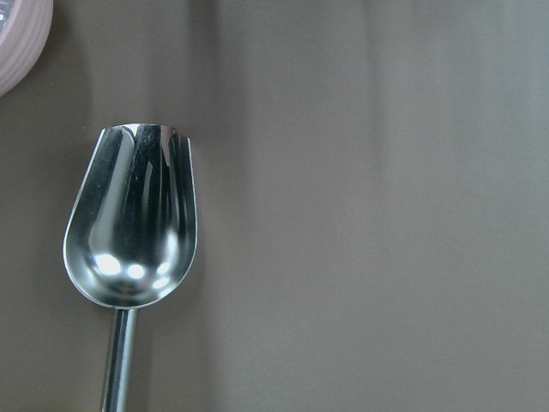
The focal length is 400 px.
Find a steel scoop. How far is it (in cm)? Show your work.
Pixel: (133, 233)
Edge pixels: (64, 247), (179, 283)
Span in the image = √((179 - 64)² + (283 - 247)²) = 121 px
Actual span ≈ 8.8 cm
Depth = focal length × actual span / span in the image = 400 × 8.8 / 121 = 29.1 cm
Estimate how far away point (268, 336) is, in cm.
33.7
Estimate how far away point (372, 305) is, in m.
0.34
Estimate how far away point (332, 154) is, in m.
0.34
